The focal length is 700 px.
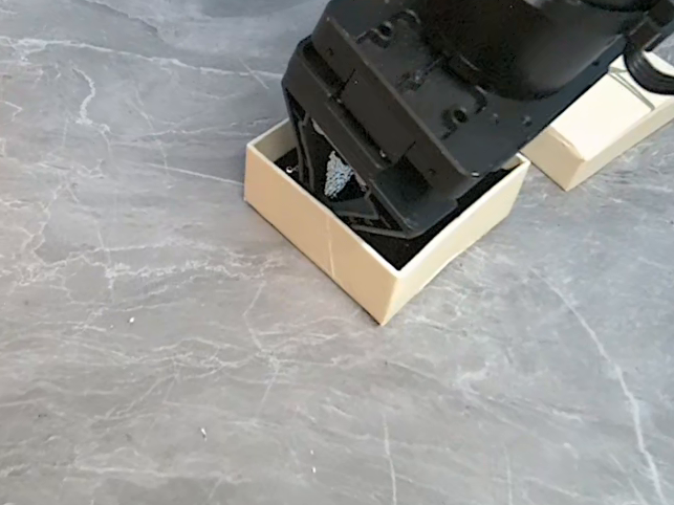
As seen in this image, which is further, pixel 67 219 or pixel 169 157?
pixel 169 157

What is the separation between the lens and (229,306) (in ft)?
0.936

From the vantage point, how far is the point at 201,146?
334mm

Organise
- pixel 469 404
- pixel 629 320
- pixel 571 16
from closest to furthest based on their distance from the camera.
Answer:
pixel 571 16 → pixel 469 404 → pixel 629 320

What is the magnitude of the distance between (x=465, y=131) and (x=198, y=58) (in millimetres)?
204

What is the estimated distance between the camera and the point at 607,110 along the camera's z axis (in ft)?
1.159

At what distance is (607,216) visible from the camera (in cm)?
34.5

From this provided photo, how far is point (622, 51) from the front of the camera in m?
0.215

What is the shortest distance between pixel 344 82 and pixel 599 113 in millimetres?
175

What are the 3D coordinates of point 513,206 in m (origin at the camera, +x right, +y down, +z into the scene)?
(0.077, -0.021, 0.339)

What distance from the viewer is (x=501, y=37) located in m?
0.201

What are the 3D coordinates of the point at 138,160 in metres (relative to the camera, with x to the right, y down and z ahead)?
(-0.095, -0.041, 0.322)

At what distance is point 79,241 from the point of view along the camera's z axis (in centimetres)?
29.1

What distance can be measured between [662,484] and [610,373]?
1.60 inches

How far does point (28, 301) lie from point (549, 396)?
8.10 inches

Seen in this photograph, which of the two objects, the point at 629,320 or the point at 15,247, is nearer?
the point at 15,247

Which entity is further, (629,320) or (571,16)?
(629,320)

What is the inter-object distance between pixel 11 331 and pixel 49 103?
0.410 feet

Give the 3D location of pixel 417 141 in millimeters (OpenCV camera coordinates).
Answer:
(22, -31, 214)

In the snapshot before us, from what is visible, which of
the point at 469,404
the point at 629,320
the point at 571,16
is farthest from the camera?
the point at 629,320

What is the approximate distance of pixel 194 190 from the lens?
0.317 m

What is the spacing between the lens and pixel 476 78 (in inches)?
8.51

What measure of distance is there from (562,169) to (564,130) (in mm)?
17
